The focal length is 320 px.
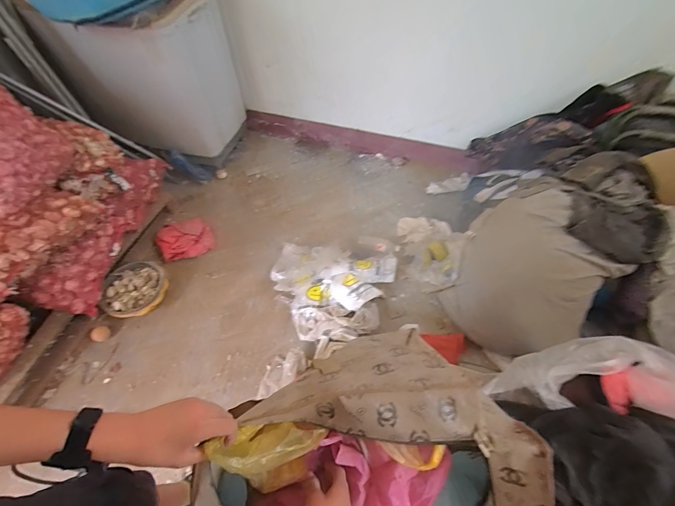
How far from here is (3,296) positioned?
111.2 cm

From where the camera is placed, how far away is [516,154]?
149.1 centimetres

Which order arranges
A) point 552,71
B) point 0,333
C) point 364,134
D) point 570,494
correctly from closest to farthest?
point 570,494, point 0,333, point 552,71, point 364,134

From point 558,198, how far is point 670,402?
0.67 m

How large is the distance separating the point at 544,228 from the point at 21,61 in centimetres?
242.2

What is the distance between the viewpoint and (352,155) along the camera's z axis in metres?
1.98

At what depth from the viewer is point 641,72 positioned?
1.29 metres

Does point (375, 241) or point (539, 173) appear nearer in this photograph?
point (539, 173)

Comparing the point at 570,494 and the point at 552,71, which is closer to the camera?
the point at 570,494

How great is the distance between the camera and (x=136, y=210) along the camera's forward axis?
153.5 centimetres

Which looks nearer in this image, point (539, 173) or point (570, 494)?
point (570, 494)

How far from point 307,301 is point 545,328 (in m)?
0.97

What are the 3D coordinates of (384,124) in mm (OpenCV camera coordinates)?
(270, -739, 1827)

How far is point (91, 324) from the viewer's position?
4.613 feet

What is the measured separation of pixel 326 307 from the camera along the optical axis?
1.45m

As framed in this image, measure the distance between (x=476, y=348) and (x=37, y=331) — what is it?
186.5cm

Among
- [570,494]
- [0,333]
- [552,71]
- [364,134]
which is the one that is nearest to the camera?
[570,494]

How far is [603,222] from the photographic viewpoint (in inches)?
42.66

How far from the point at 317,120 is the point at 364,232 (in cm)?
75.0

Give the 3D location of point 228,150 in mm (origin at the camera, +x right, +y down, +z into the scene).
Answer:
(-668, -629, 1947)

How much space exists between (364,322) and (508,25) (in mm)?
1318

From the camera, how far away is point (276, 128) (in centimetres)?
200.2

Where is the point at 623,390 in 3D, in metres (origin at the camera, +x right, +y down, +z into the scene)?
(0.749, 0.361, 0.832)
